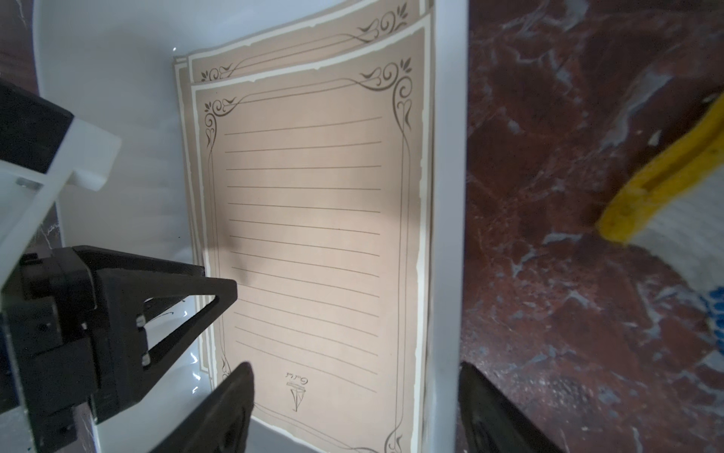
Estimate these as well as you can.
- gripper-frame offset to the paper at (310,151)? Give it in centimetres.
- Roughly 2.9 cm left, 5.6 cm up and 10.0 cm forward.
